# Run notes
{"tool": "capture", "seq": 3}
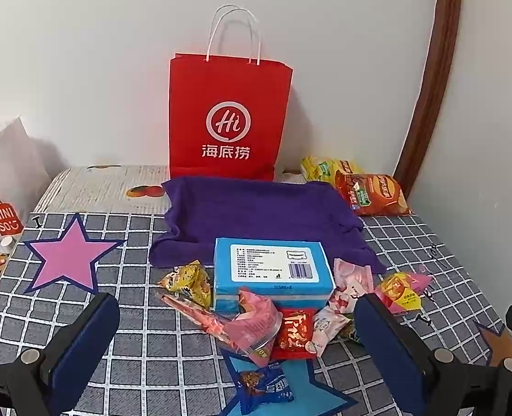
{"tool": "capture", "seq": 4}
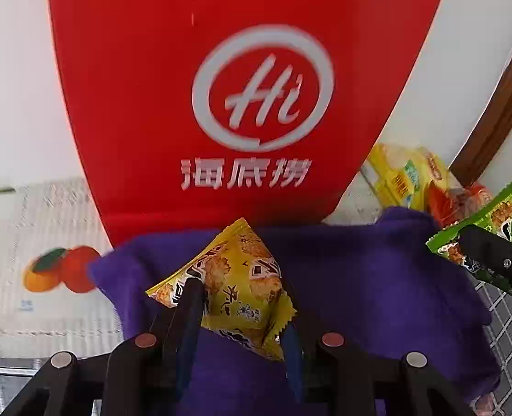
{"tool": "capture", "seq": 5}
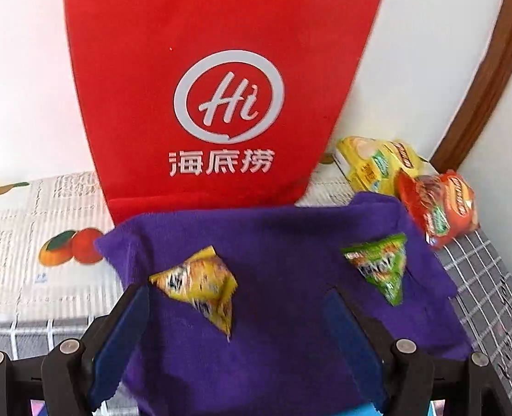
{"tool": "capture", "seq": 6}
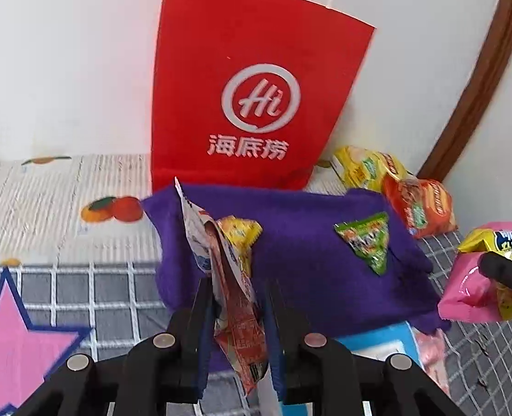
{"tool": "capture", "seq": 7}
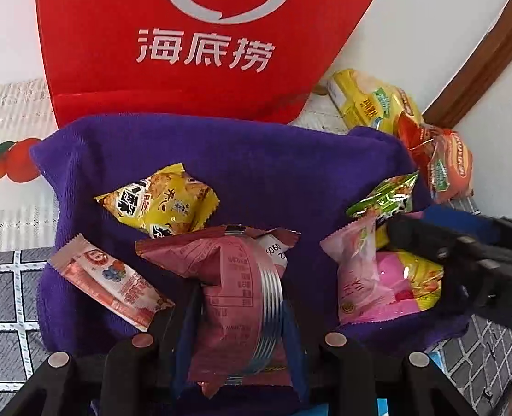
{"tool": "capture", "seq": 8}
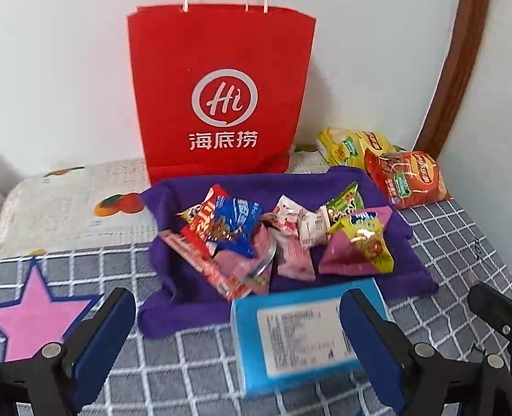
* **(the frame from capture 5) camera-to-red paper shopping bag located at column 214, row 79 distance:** 18 cm
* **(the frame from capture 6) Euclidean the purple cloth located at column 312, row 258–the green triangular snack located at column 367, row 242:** 8 cm
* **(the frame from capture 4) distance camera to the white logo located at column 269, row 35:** 12 cm
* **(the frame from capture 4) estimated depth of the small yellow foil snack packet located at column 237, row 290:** 11 cm
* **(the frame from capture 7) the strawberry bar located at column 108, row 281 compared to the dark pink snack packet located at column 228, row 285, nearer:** The dark pink snack packet
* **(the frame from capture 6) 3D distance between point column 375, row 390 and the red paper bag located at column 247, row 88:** 27 cm
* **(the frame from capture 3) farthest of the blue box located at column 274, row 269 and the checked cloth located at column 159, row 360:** The blue box
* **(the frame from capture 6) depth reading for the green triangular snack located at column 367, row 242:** 35 cm
